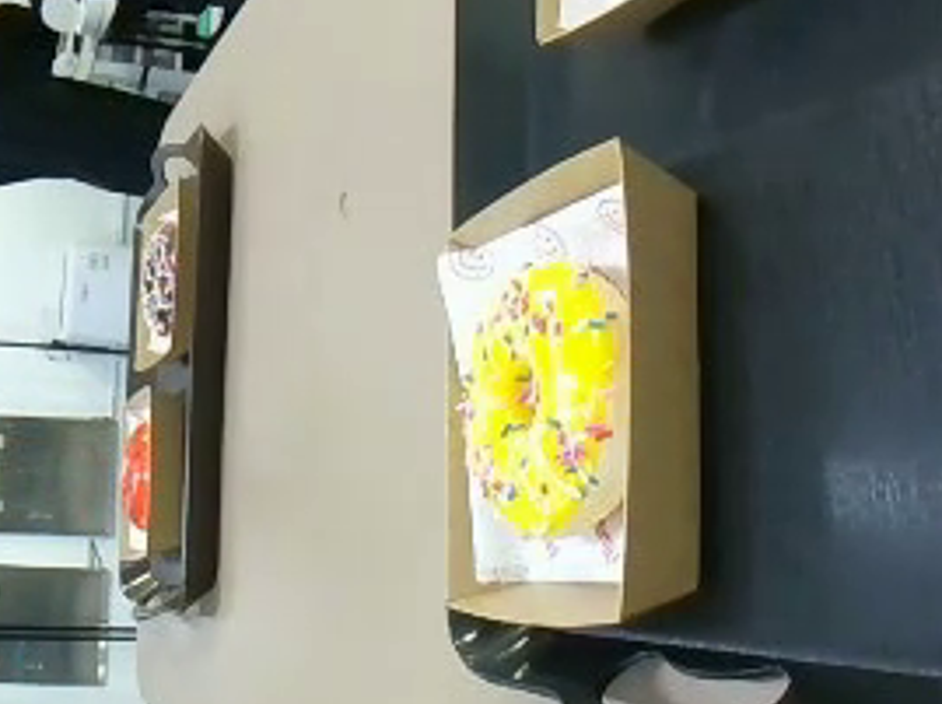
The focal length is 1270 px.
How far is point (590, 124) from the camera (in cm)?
44.5
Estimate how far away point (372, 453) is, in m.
0.64
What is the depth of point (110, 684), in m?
4.43
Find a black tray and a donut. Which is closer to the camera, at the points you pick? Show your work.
Black tray: at (838, 103), depth: about 31.6 cm
Donut: at (541, 404), depth: about 40.2 cm
Depths: 31.6 < 40.2
Answer: black tray
